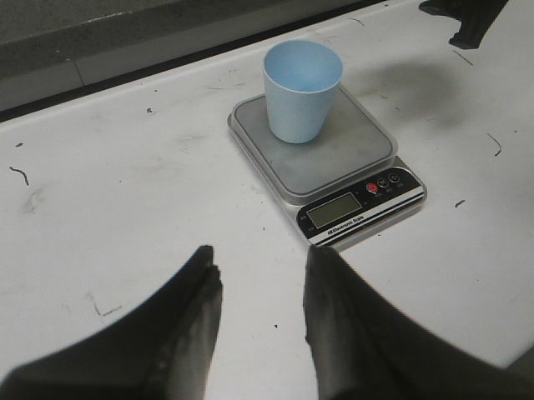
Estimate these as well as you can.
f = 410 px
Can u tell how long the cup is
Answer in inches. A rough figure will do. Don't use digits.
four inches
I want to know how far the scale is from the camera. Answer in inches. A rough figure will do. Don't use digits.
seventeen inches
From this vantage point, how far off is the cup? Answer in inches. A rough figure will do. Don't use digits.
seventeen inches
